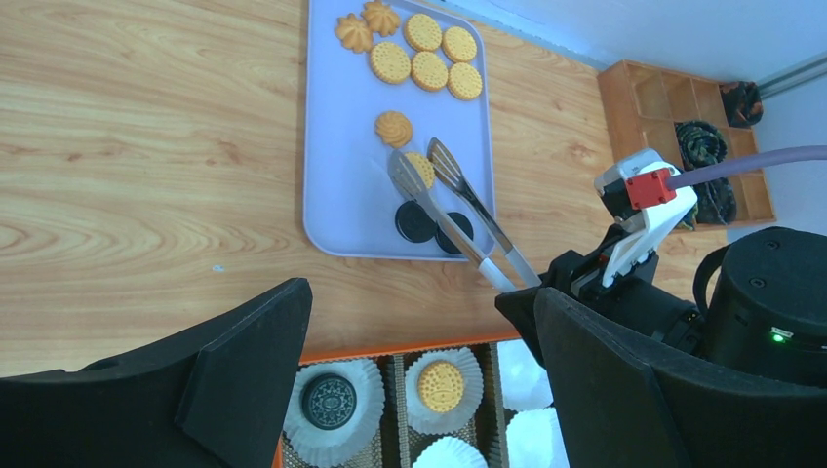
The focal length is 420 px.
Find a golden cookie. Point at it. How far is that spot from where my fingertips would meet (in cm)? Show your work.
Where the fingertips would meet: at (419, 291), depth ≈ 14.9 cm
Golden cookie: at (440, 385), depth ≈ 41.5 cm
Ahead = object depth - fingertip depth = 41.5 - 14.9 = 26.6 cm
Right of the fingertips ≈ 1.9 cm
Down from the fingertips ≈ 12.7 cm
Total distance = √(ahead² + right² + down²) = √(26.6² + 1.9² + 12.7²) = 29.5 cm
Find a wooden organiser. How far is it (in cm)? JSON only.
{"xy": [655, 97], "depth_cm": 66.3}
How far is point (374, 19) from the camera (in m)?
0.47
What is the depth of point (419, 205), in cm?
43.8
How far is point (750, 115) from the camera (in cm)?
73.6
